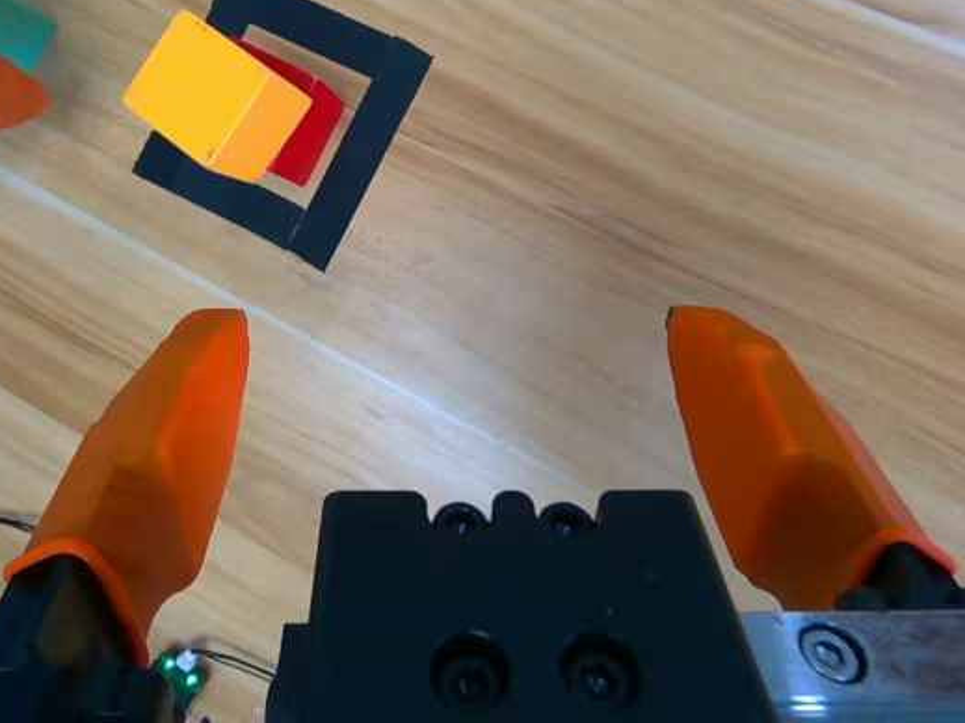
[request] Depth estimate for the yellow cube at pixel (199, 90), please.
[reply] 23.7 cm or so.
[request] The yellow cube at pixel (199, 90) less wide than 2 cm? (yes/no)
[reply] No
